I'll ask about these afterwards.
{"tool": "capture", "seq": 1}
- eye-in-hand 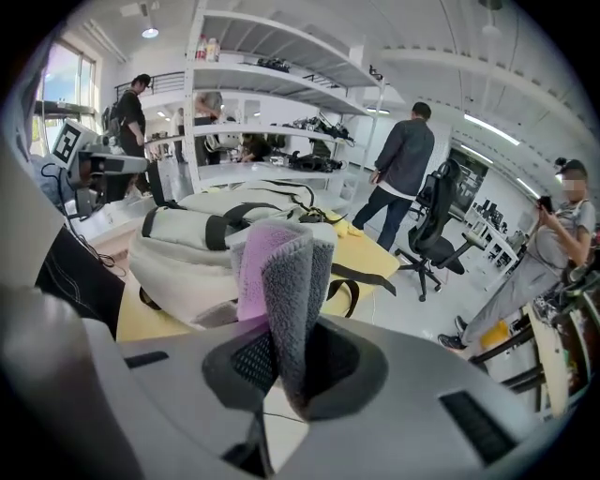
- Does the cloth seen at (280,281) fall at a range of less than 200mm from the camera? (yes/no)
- Yes.
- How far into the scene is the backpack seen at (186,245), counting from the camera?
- From the viewpoint of this photo, the backpack seen at (186,245) is 144mm away.
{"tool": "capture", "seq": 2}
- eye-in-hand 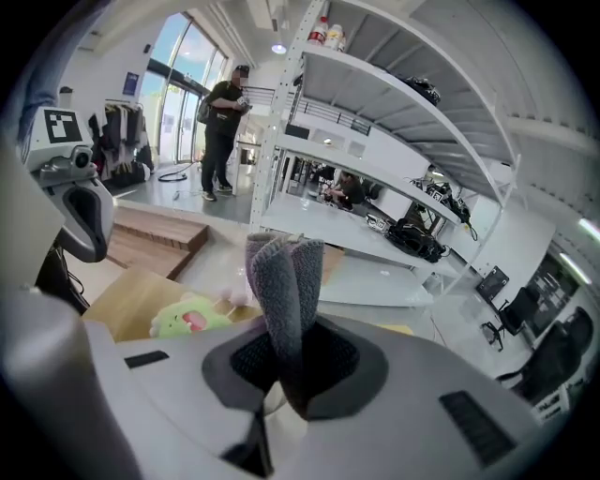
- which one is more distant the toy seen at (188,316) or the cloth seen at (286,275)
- Of the two, the toy seen at (188,316) and the cloth seen at (286,275), the farther is the toy.
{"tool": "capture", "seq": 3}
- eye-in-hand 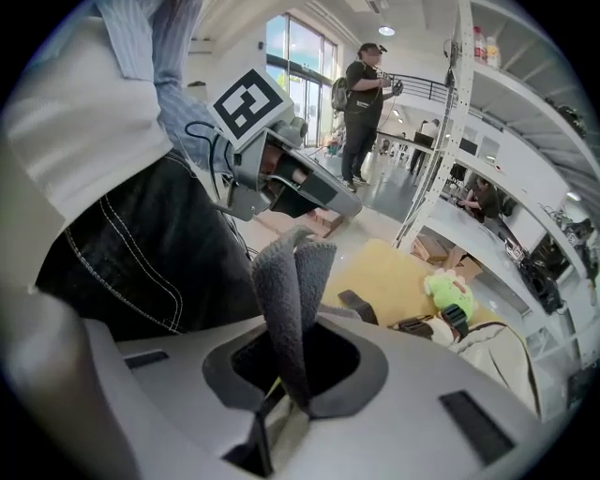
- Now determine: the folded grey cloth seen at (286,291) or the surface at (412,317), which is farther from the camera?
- When the folded grey cloth seen at (286,291) and the surface at (412,317) are compared by camera distance, the farther is the surface at (412,317).
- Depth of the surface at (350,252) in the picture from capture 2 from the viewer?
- Relative to the camera, the surface at (350,252) in the picture from capture 2 sits at a depth of 1587mm.
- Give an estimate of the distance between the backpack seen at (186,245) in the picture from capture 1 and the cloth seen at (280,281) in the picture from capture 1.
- The real-world distance between the backpack seen at (186,245) in the picture from capture 1 and the cloth seen at (280,281) in the picture from capture 1 is approximately 146mm.
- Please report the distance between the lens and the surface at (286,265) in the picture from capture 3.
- The surface at (286,265) in the picture from capture 3 is at a depth of 71mm.
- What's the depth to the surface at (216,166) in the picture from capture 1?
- The z-distance from the camera to the surface at (216,166) in the picture from capture 1 is 1195mm.
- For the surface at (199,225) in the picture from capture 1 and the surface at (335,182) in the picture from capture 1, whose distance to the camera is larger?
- Of the surface at (199,225) in the picture from capture 1 and the surface at (335,182) in the picture from capture 1, the more remote from the camera is the surface at (335,182) in the picture from capture 1.
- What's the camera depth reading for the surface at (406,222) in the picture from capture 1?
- The camera sees the surface at (406,222) in the picture from capture 1 at a depth of 2310mm.
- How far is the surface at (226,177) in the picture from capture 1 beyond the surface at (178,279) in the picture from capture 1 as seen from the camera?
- Behind the surface at (178,279) in the picture from capture 1, at a greater camera distance, sits the surface at (226,177) in the picture from capture 1, by 828mm.
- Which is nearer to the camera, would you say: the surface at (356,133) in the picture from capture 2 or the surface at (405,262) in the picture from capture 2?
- Of the surface at (356,133) in the picture from capture 2 and the surface at (405,262) in the picture from capture 2, nearest the camera position is the surface at (405,262) in the picture from capture 2.
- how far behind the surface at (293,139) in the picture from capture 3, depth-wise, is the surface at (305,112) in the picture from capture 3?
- Relative to the camera, the surface at (305,112) in the picture from capture 3 is deeper than the surface at (293,139) in the picture from capture 3 by 3594mm.
